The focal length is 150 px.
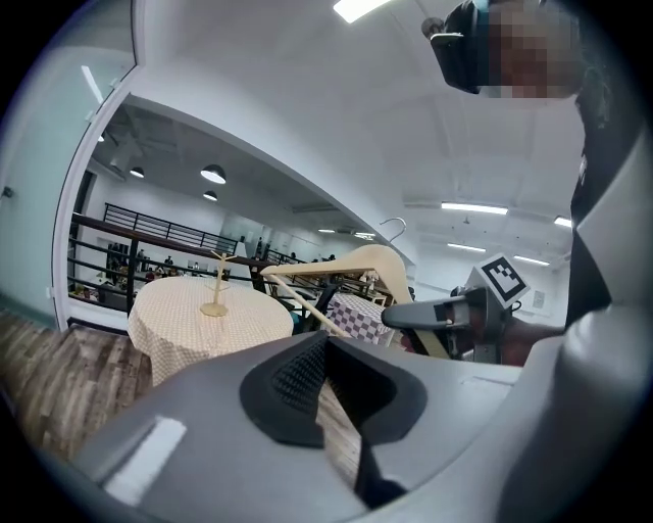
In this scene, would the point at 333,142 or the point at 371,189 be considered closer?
the point at 333,142

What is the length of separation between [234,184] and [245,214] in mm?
1451

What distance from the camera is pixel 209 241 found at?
6088 mm

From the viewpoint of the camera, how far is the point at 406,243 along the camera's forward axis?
16.415 ft

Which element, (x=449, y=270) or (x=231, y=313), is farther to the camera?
(x=449, y=270)

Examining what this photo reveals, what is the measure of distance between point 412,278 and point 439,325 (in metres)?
7.101

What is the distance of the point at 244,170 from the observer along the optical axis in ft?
16.156

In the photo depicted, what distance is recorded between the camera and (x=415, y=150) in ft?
8.046

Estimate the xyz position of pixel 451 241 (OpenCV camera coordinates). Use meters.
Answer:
(5.082, -0.710, 5.253)

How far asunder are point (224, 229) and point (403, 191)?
303.23 inches

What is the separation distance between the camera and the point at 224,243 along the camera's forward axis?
6.725 meters

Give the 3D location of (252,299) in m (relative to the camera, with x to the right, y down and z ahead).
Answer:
(-0.604, 0.333, 1.159)

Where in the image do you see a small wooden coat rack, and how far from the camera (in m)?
(213,308), 0.776 m

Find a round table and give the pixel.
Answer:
(172,329)

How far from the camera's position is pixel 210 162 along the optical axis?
420.7 centimetres

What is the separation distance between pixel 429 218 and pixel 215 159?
7.644 meters

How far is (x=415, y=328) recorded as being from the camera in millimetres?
170

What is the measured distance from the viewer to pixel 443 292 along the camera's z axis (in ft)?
17.525

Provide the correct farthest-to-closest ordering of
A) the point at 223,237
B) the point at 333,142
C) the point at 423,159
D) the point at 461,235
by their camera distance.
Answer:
the point at 223,237 → the point at 461,235 → the point at 423,159 → the point at 333,142
